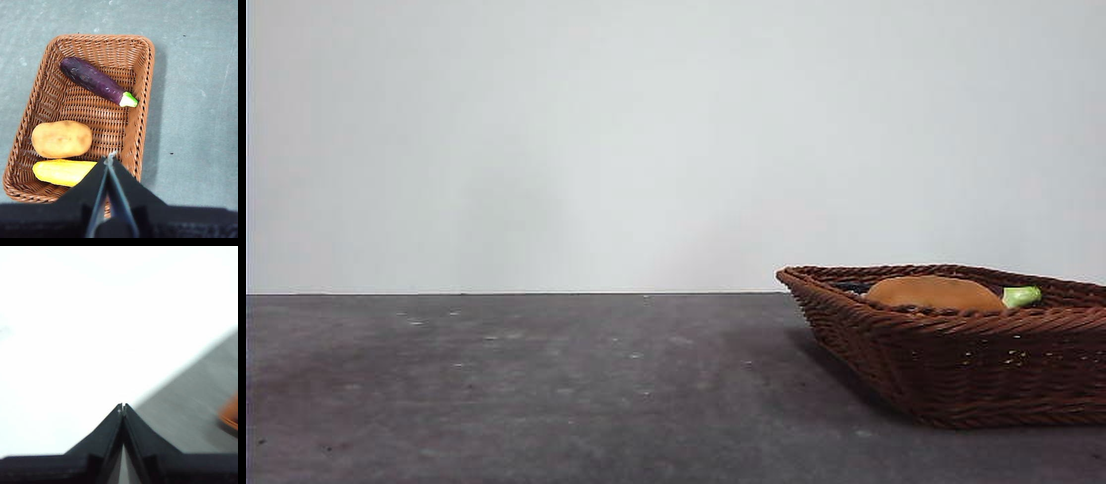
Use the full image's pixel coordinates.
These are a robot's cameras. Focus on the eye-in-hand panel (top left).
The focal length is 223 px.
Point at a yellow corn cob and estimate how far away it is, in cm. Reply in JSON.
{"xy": [63, 172], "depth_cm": 32.1}
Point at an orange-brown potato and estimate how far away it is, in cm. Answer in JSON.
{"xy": [62, 139], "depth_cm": 32.1}
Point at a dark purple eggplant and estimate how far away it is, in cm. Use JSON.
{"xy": [95, 80], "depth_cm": 37.4}
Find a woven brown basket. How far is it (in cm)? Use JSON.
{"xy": [139, 74], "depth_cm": 38.0}
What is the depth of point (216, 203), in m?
0.324
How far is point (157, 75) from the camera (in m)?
0.422
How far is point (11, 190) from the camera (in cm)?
30.4
